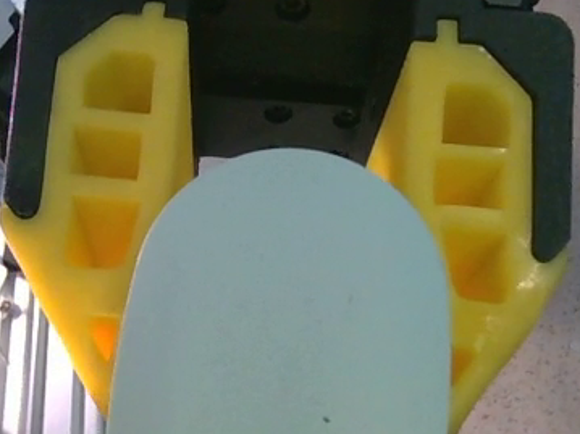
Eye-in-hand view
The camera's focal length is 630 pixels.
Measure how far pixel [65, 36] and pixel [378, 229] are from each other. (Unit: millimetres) 58 millimetres
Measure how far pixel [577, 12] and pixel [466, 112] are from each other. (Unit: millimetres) 555 millimetres
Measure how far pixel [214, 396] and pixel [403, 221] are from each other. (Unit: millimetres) 32 millimetres
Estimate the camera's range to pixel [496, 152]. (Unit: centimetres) 10.0 centimetres
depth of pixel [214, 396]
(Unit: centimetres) 7.3 centimetres
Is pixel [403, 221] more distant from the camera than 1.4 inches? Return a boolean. true
